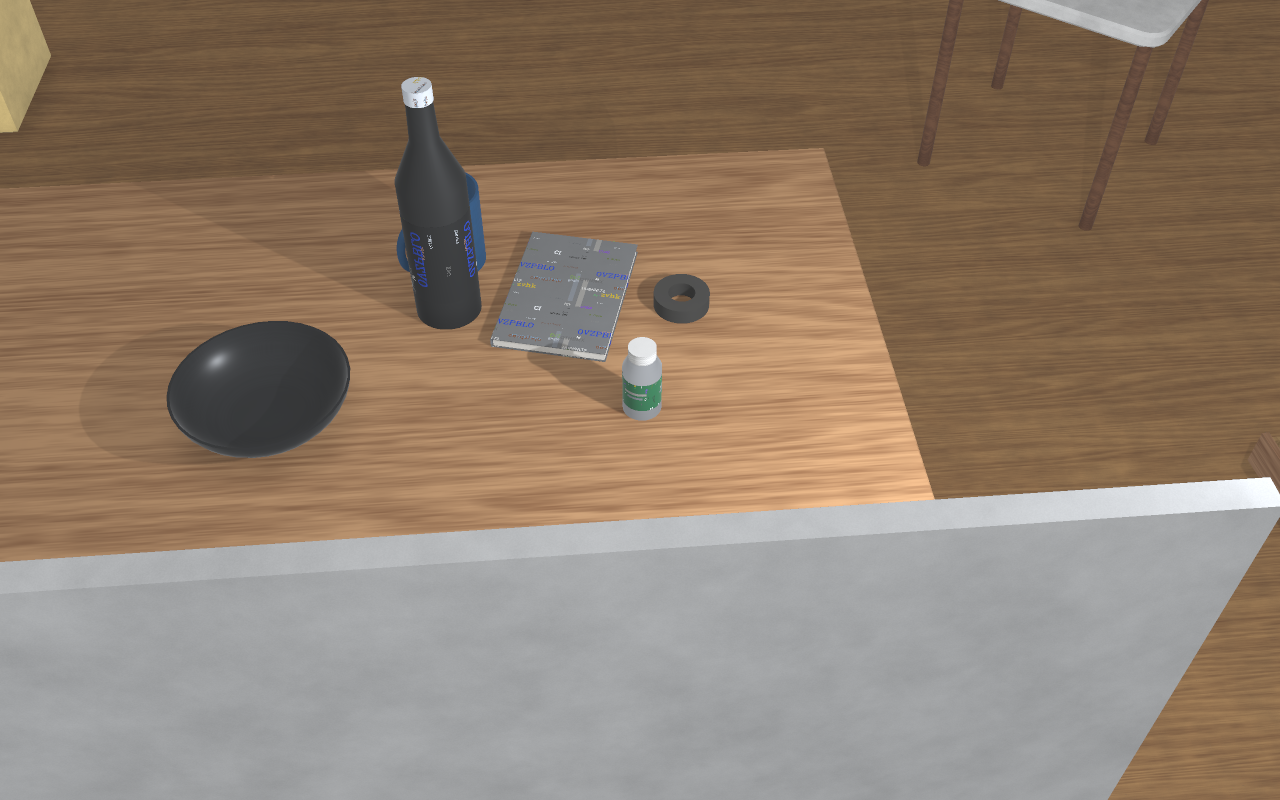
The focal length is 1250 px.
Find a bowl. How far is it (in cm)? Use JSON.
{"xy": [259, 388], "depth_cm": 137.0}
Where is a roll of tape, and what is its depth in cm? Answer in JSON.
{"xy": [679, 308], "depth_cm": 143.9}
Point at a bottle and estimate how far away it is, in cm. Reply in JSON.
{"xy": [642, 380], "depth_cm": 129.9}
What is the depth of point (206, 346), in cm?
135.1
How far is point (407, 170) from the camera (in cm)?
130.0
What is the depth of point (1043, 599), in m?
0.712
